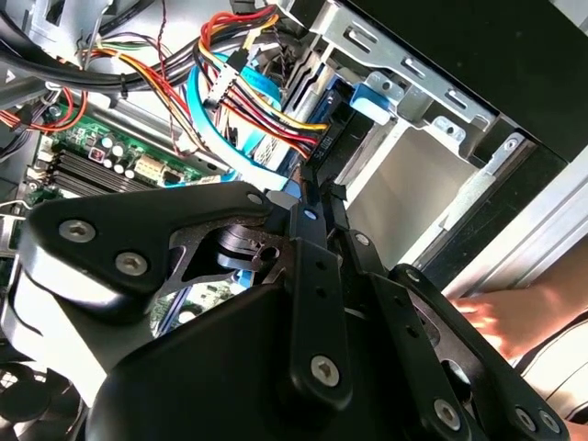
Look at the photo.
> Give me the depth of the disk seen at 368,96.
A. 9.1 inches
B. 5.8 inches
B
> Can you measure the point at 245,396 to the point at 472,69?
A. 11.2 inches
B. 51.1 inches
C. 5.2 inches
D. 23.9 inches
C
> What distance is the point at 472,69 from the camera at?
A. 9.7 inches
B. 5.2 inches
B
> Estimate the camera's range to the point at 170,306.
A. 24.2 inches
B. 9.7 inches
C. 15.4 inches
D. 6.2 inches
C
> Depth of the point at 245,396 from the viewer?
A. 8.9 inches
B. 17.0 inches
C. 4.6 inches
D. 2.4 inches
D
> I need the actual distance from the point at 133,410 to the disk seen at 368,96, not the on-screen one.
A. 5.3 inches
B. 8.9 inches
A
> Let me know the depth of the point at 133,410.
A. 2.1 inches
B. 3.0 inches
C. 1.4 inches
D. 4.4 inches
A
